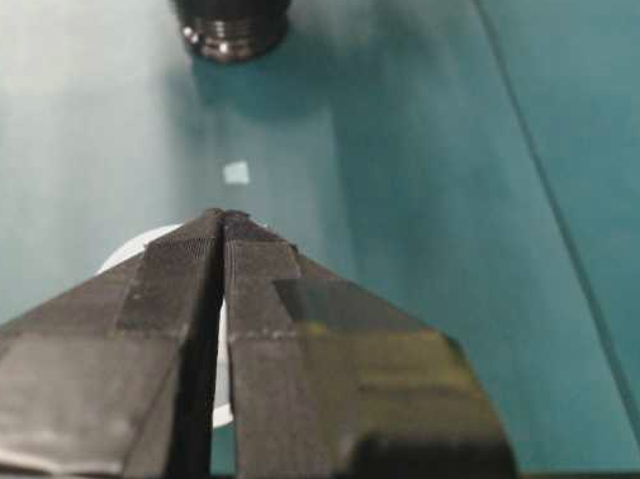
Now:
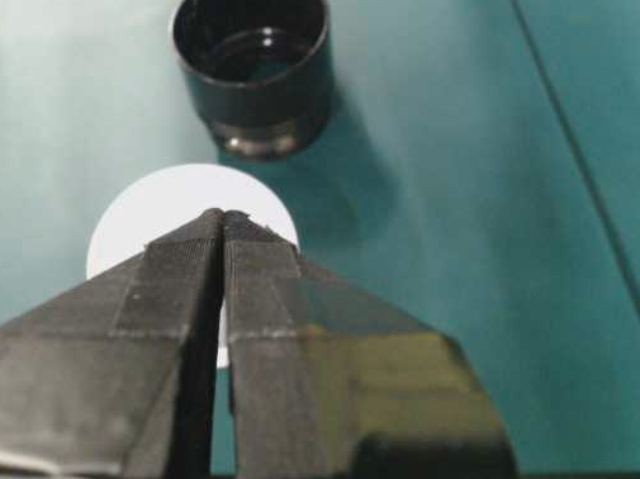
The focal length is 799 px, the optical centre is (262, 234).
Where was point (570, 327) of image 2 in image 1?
[554, 398]
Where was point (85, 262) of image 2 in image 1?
hidden
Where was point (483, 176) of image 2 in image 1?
[471, 246]
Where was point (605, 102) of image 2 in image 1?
[590, 179]
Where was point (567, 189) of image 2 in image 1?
[552, 262]
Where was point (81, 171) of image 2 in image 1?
[77, 222]
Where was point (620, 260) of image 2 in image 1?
[602, 333]
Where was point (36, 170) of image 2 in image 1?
[32, 218]
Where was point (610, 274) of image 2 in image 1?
[592, 347]
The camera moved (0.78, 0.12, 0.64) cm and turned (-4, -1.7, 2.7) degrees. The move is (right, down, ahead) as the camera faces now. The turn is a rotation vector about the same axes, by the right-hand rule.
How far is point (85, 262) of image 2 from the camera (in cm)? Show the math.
Match in image 1: hidden, so can't triangulate
Depth ≈ 38.2 cm
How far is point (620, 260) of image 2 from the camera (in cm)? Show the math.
Match in image 1: (602, 333)
Lens distortion: small
Corrected for the turn = (602, 333) rotated by (4, 1.7, -2.7) degrees = (631, 261)
Shift in x = 631 - 620 = 11 px
Pixels from centre = 631 - 262 = 369 px
Depth = (focal length × move right - pixels from centre × move ahead) / shift = (799 × 0.78 - 369 × 0.64) / 11 = (623.22 - 236.16) / 11 = 387.06 / 11 = 35.2 cm
